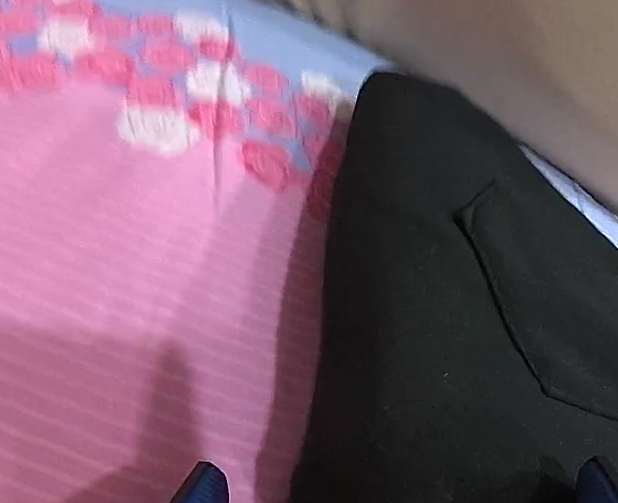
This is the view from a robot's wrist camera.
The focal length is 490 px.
What depth would a depth sensor at the camera report for the surface at [353, 220]?
7.0 in
How far is the surface at [61, 122] from where the picture was taken?
7.1 in
how far is the surface at [444, 5] from the surface at [97, 210] in real life
10.0 in
depth from camera for the surface at [85, 168]
6.8 in
